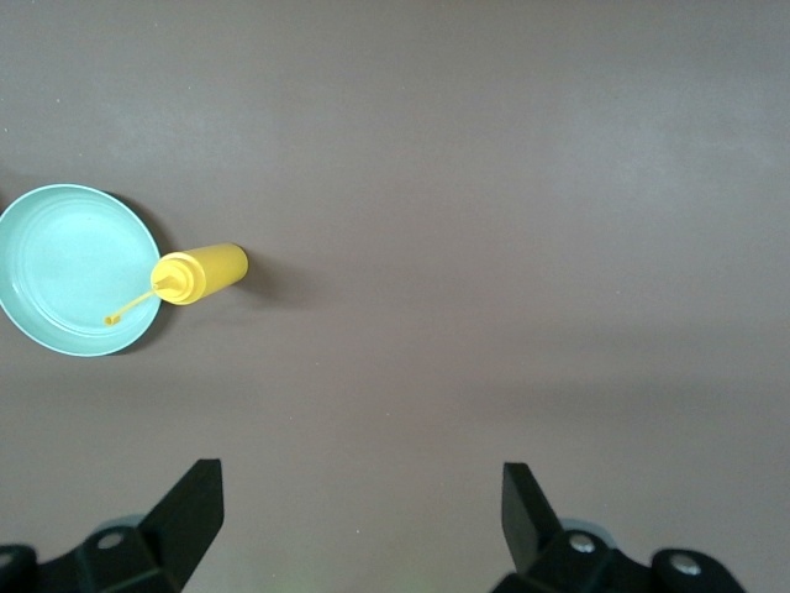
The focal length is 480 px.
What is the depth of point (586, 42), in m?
0.513
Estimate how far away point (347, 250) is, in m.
0.556
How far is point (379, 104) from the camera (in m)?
0.527
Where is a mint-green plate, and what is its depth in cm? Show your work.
Position in the image: (78, 253)
Edge pixels: (80, 185), (80, 355)
Size in pixels = 355 - 185 = 170 px
Actual size ~ 19.6 cm
Distance = focal length * actual size / size in pixels = 480 * 19.6 / 170 = 55.3 cm
